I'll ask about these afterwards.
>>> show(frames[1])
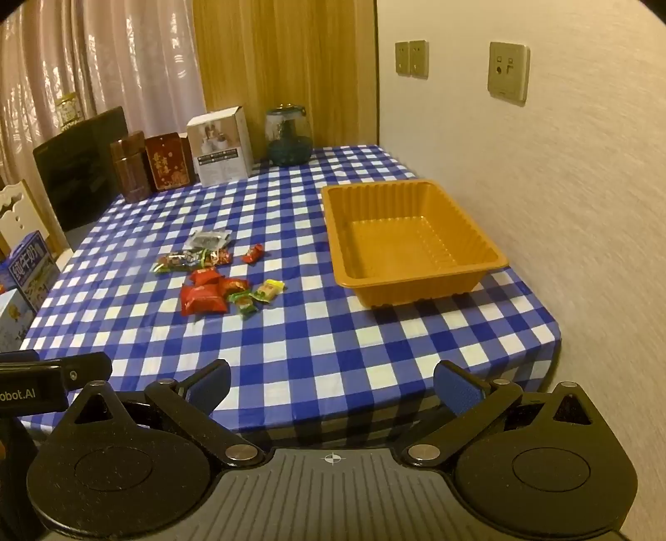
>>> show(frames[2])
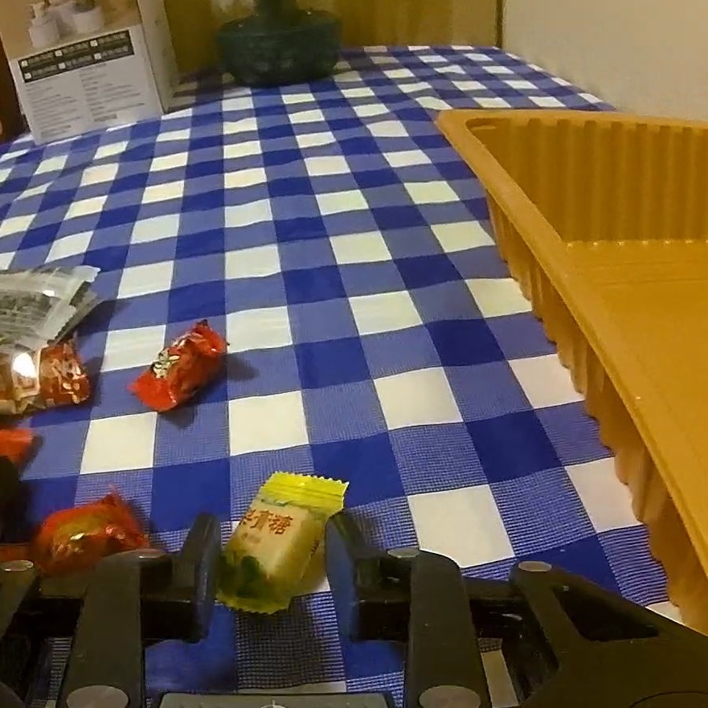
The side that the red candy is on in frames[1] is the left.
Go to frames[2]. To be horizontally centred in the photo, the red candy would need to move right.
